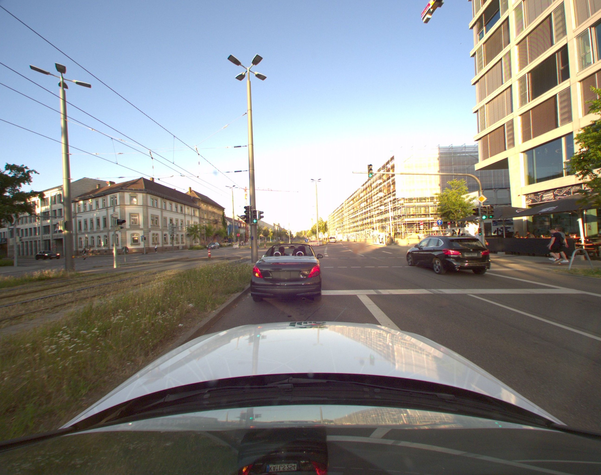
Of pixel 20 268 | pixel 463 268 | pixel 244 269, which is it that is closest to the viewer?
pixel 463 268

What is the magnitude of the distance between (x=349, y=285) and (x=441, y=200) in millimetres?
21944

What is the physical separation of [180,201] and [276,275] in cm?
6160

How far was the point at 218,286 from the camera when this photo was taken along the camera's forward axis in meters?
6.38

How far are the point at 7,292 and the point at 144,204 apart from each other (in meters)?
43.2

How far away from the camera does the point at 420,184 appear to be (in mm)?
52729

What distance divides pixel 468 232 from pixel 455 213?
9595 millimetres

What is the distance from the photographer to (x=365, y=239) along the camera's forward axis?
2122 inches

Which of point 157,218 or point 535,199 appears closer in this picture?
point 535,199

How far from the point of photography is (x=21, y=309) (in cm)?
536

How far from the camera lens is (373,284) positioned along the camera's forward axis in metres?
7.28

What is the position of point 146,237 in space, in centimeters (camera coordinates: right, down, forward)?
(-3123, 24, 4443)

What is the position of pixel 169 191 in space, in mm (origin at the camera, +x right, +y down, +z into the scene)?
(-34683, -11344, 57573)

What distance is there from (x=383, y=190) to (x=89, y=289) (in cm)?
7284

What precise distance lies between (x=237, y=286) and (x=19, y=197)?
1839 inches

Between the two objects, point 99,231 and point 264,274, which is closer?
point 264,274

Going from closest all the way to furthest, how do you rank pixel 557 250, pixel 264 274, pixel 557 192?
1. pixel 264 274
2. pixel 557 250
3. pixel 557 192

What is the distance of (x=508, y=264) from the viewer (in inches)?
455

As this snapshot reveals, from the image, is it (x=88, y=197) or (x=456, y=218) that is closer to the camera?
(x=456, y=218)

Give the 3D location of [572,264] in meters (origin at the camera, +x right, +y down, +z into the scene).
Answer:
(12.27, 1.28, 10.32)

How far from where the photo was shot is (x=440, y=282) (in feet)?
24.8

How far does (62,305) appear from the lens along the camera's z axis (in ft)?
18.0

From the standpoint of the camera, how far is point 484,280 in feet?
25.1
